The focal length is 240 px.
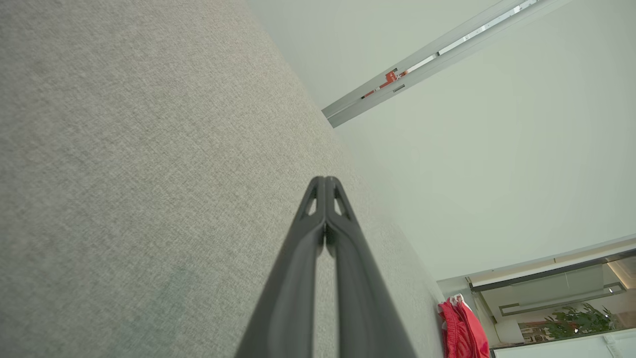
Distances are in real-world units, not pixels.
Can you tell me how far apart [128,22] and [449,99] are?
2.446 ft

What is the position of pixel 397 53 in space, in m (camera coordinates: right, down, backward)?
(0.219, -0.319, -0.650)

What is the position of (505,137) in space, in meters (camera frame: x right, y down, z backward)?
(0.578, -0.102, -0.724)

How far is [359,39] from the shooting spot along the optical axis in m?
0.647

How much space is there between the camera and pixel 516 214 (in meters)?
0.871

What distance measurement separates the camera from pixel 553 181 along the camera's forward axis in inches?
30.51

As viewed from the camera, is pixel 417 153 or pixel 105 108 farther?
pixel 417 153

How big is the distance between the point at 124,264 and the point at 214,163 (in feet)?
0.288

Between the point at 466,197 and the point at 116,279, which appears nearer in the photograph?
the point at 116,279

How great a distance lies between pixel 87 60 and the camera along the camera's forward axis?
0.463 feet

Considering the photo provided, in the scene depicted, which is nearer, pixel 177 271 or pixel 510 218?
pixel 177 271

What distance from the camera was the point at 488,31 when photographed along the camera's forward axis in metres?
0.588

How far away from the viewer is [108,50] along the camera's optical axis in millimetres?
154

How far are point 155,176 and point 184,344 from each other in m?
0.101

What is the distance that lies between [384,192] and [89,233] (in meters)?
0.879

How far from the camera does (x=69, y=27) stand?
139mm

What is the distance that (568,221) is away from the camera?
0.852 meters

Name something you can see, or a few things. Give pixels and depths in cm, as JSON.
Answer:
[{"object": "garment", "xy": [465, 328], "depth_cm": 44.9}]
